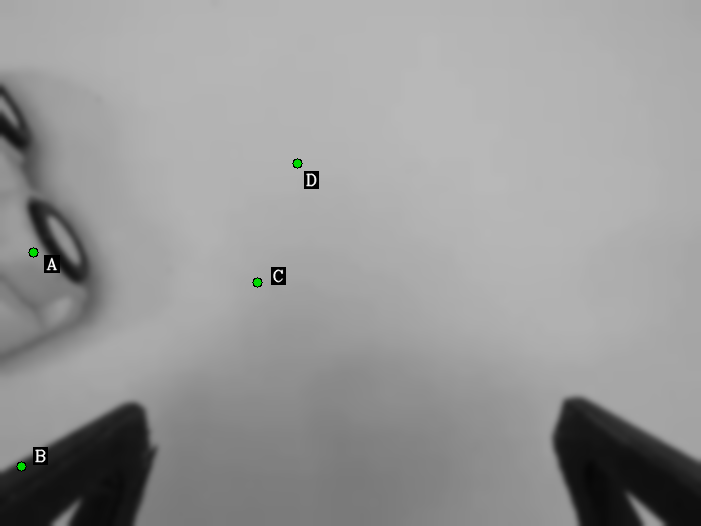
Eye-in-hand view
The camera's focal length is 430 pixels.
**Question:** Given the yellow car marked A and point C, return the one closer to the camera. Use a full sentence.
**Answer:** Depth-wise, of the yellow car marked A and point C, the nearer is the yellow car marked A.

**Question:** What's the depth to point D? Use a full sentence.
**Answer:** Point D is at a depth of 0.166 m.

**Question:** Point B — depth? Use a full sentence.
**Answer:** The camera's distance to point B comes out to 0.067 m.

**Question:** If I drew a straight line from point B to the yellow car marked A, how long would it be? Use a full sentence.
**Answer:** The yellow car marked A lies at a distance from point B of about 0.069 m.

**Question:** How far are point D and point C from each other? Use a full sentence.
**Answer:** From point D to point C it is 0.048 m.

